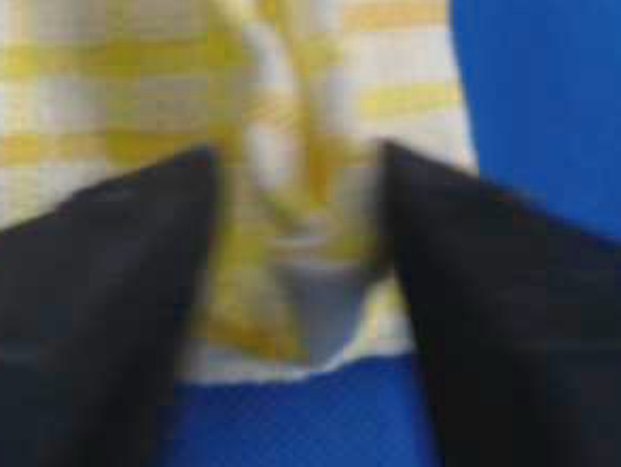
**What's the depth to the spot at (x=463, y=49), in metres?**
0.205 metres.

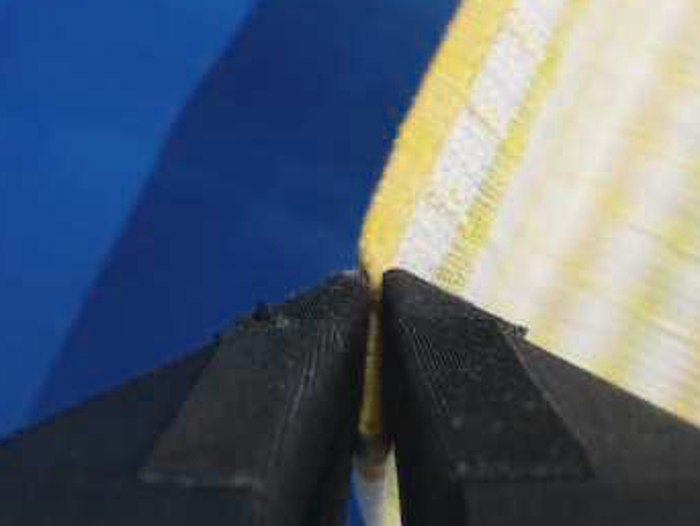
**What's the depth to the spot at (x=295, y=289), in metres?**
0.208 metres.

